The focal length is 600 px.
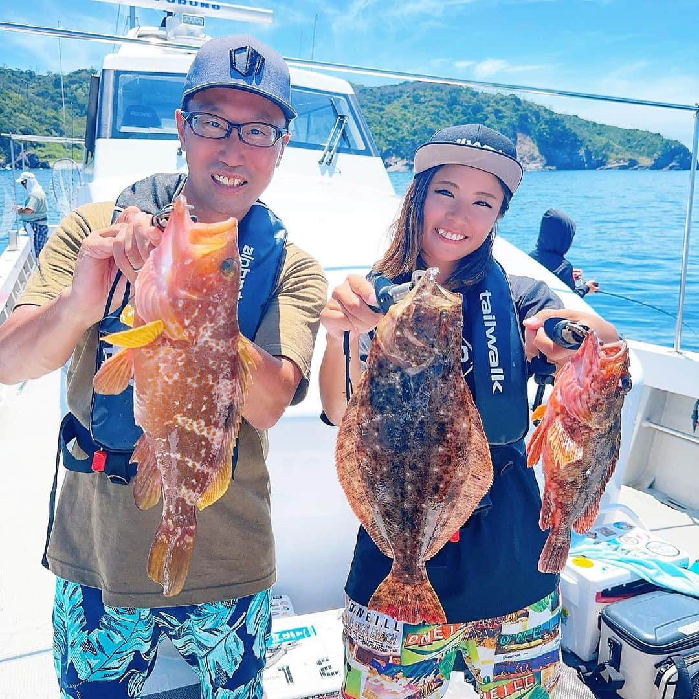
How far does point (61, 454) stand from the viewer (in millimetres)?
2438

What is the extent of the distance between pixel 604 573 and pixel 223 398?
324cm

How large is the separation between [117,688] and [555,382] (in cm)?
198

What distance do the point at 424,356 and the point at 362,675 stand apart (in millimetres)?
1330

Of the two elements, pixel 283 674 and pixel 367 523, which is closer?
pixel 367 523

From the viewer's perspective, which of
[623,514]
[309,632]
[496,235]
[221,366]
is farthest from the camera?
[623,514]

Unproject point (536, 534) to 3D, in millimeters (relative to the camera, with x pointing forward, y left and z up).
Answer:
(2477, -768, -758)

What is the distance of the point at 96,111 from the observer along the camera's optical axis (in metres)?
6.67

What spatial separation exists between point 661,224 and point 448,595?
43.1 meters

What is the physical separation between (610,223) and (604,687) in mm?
42301

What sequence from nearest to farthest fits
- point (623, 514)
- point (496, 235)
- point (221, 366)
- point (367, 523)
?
point (221, 366)
point (367, 523)
point (496, 235)
point (623, 514)

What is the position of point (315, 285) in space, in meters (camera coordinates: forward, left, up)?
(2.46, 0.14, 0.26)

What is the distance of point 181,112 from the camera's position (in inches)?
85.8

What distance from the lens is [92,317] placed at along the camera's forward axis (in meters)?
1.88

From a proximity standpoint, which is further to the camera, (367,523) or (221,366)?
(367,523)

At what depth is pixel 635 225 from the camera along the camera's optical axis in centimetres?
3984

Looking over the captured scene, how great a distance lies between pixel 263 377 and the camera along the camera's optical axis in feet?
6.51

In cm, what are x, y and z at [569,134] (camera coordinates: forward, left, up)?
(5681, -2067, 2018)

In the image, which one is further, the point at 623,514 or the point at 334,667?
the point at 623,514

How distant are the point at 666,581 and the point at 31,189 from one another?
58.0 feet

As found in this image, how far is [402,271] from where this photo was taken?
243 centimetres

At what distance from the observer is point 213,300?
1.69 m

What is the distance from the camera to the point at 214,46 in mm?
2188
